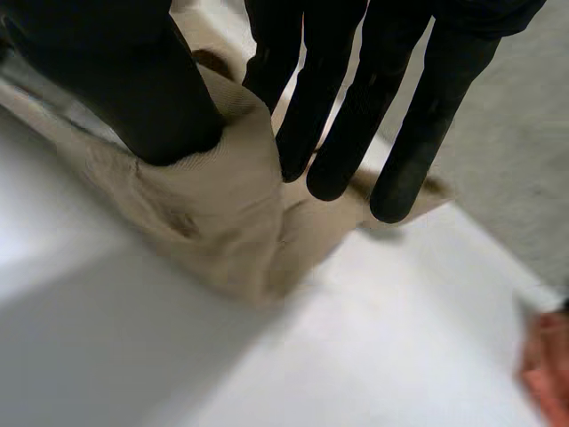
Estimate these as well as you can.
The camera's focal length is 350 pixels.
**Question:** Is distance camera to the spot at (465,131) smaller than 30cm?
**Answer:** nope

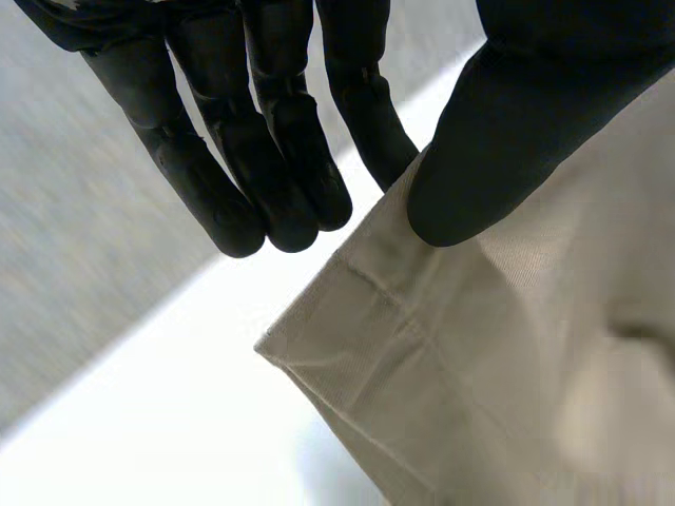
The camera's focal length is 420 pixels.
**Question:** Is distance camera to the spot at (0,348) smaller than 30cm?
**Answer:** nope

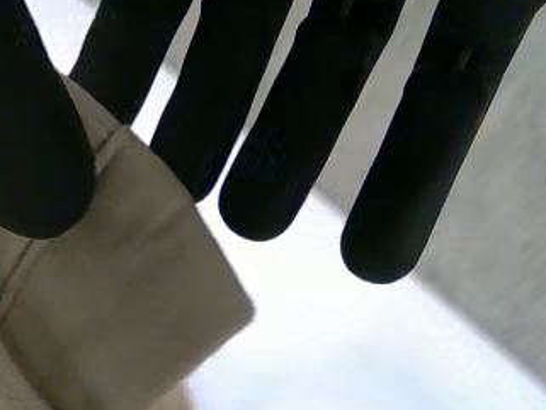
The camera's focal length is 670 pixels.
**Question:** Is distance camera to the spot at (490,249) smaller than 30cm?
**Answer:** nope

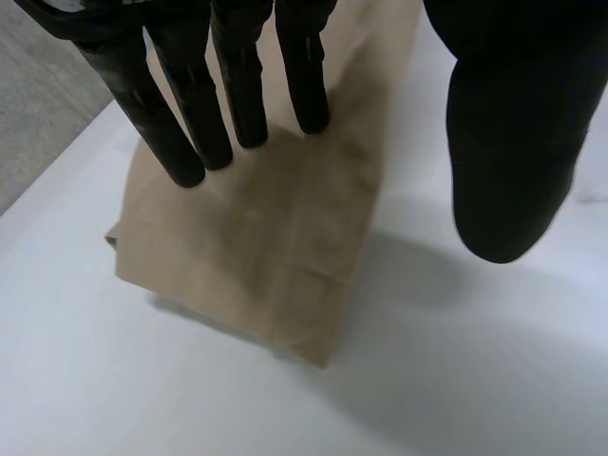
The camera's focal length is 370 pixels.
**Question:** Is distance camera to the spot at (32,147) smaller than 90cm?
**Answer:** yep

